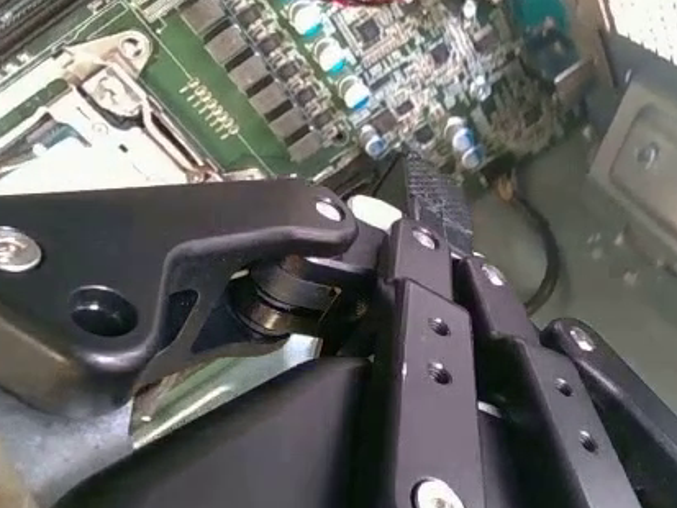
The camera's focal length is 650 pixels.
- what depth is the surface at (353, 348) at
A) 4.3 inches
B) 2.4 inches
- A) 4.3 inches
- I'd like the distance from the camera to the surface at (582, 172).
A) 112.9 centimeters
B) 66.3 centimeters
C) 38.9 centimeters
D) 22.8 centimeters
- D) 22.8 centimeters
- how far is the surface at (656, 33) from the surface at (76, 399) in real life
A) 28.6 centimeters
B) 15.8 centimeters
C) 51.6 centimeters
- B) 15.8 centimeters
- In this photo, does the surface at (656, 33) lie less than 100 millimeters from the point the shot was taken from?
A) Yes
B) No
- B) No
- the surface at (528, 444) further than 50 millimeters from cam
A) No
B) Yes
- B) Yes
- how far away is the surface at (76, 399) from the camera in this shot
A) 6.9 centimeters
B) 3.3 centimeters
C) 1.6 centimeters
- A) 6.9 centimeters
